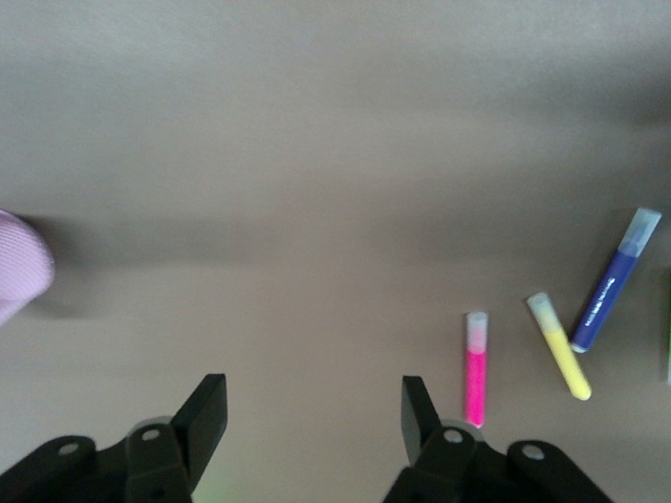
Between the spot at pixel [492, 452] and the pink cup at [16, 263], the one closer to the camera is the spot at pixel [492, 452].
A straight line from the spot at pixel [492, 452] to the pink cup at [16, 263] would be 321 mm long.
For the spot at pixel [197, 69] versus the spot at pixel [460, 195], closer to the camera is the spot at pixel [197, 69].
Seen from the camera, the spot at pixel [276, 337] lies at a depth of 353 mm.
